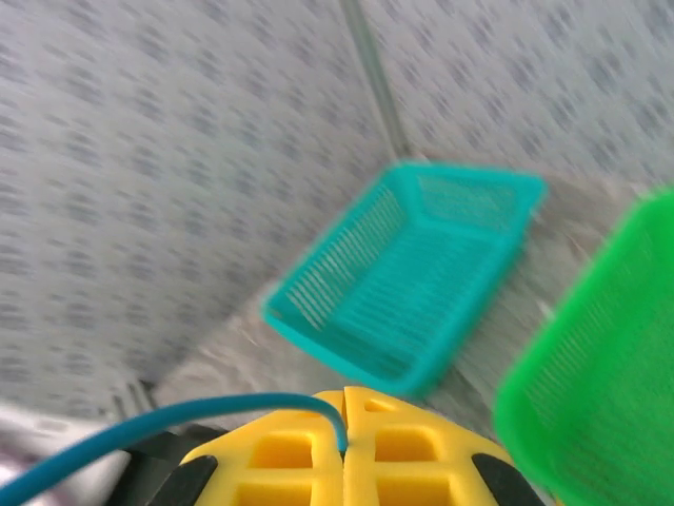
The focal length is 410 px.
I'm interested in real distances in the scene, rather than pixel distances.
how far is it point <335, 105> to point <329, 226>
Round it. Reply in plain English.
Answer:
That's roughly 25 centimetres.
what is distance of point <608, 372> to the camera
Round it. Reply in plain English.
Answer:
42 centimetres from the camera.
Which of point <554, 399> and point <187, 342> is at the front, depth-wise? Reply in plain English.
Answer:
I'd say point <554, 399>.
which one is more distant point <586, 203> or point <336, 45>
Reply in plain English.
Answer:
Point <336, 45> is farther.
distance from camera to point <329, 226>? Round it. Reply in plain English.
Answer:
Close to 91 centimetres.
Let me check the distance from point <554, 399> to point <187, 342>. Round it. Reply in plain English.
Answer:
About 63 centimetres apart.
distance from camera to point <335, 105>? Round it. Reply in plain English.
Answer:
Approximately 82 centimetres.
